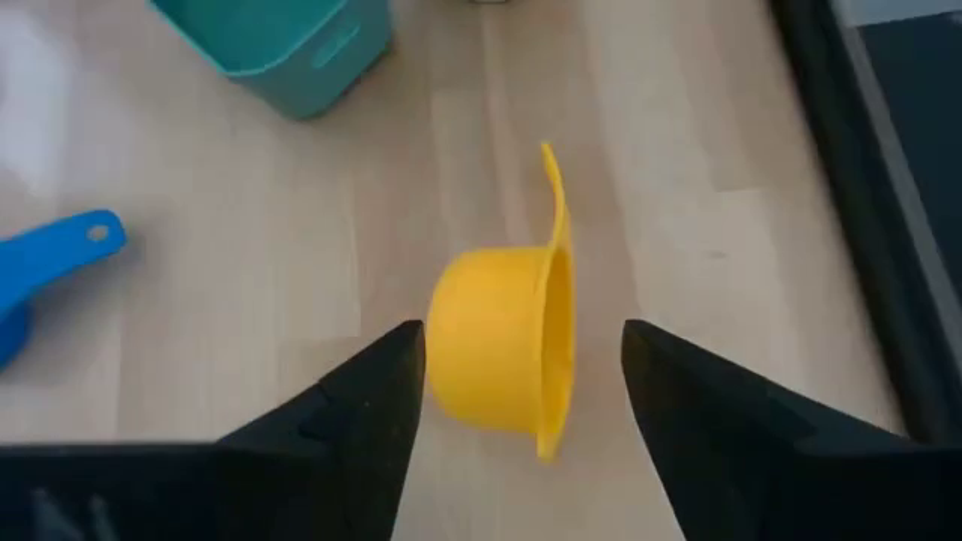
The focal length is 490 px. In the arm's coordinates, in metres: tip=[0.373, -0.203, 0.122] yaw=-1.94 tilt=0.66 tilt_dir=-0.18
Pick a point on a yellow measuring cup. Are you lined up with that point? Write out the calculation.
Yellow measuring cup: pixel (484, 349)
Going straight down, the gripper lands at: (534, 371)
Offset right in the picture ≈ -0.016 m
Offset up in the picture ≈ 0.007 m
Picture right, in the arm's axes = (cos(yaw), sin(yaw)) = (cos(-1.94), sin(-1.94)) = (-0.361, -0.933)
Picture up, in the arm's axes = (-sin(yaw), cos(yaw)) = (0.933, -0.361)
Move = offset right · picture right + offset up · picture up = -0.016 · (-0.361, -0.933) + 0.007 · (0.933, -0.361) = (0.012, 0.012) m
Goal = tip + move = (0.373, -0.203) + (0.012, 0.012) = (0.385, -0.191) m
Length of the move = √(0.012² + 0.012²) = 0.017 m
Lined up (within 0.02 m)? 0.017 < 0.02, so yes
